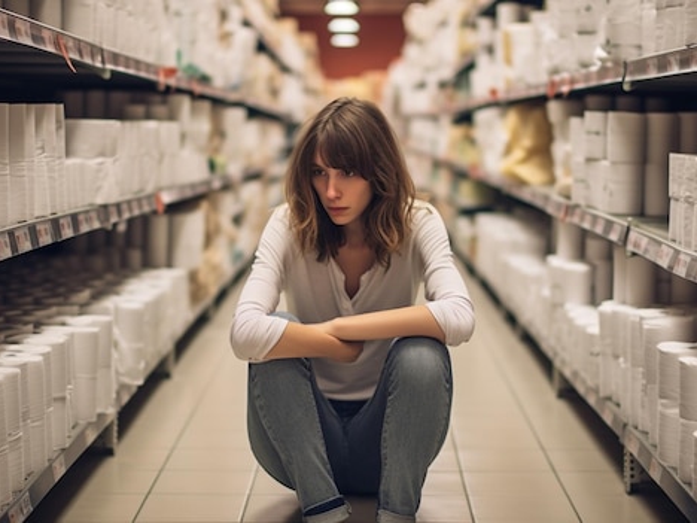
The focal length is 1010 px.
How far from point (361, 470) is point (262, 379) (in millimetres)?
500

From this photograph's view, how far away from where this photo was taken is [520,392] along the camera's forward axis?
415 centimetres

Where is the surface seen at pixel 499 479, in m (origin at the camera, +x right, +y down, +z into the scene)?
(0.46, 0.66, 3.07)

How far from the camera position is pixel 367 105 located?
2539 mm

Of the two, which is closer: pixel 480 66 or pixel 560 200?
pixel 560 200

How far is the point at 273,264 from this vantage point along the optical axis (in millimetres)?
2587

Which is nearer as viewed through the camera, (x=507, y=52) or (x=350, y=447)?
(x=350, y=447)

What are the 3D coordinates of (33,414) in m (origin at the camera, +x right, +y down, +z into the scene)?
(-0.75, 0.37, 2.41)

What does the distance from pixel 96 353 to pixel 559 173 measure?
2132mm

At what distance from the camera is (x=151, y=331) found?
366 centimetres

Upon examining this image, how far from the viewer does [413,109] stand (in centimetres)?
1172

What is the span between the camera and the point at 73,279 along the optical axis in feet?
12.0

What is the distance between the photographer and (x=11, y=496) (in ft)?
7.39

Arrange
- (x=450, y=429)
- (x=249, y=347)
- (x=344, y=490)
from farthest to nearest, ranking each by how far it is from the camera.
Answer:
(x=450, y=429)
(x=344, y=490)
(x=249, y=347)

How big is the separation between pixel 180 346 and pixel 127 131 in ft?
5.44

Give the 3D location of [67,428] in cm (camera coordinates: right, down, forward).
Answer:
(-75, 44, 268)

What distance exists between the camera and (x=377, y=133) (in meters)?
2.50

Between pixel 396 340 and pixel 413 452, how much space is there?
0.27 m

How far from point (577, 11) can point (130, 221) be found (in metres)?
2.07

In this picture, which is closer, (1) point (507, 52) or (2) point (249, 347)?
(2) point (249, 347)

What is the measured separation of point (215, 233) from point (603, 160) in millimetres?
2739

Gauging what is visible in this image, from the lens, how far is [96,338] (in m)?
2.87

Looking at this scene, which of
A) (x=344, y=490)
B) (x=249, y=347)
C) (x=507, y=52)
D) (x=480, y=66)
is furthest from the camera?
(x=480, y=66)
